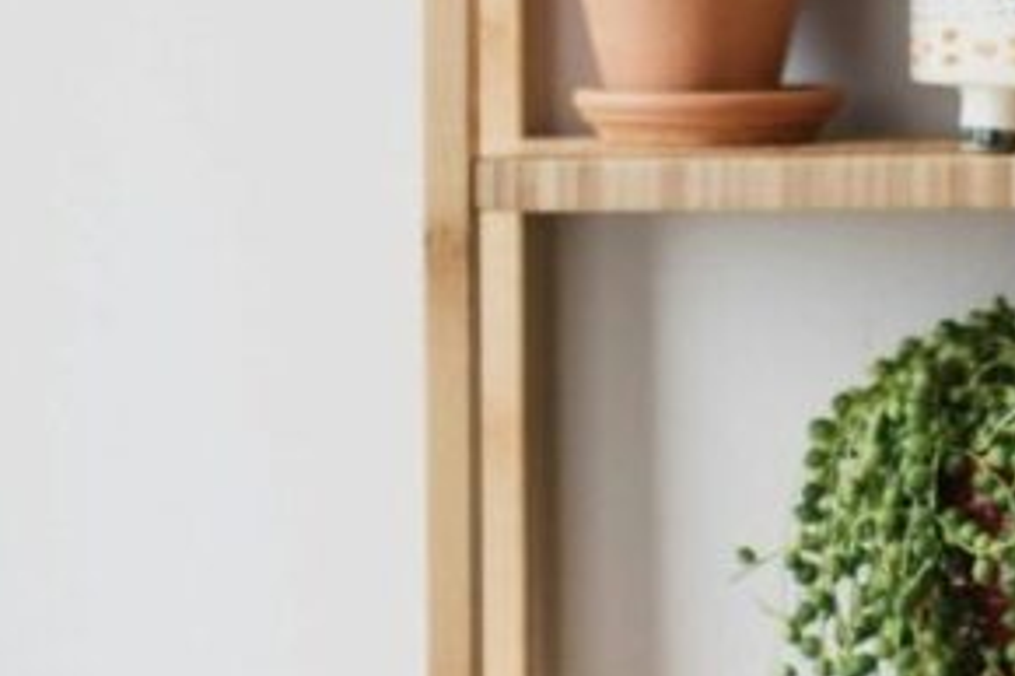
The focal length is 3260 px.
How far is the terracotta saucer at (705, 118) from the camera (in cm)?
156.5
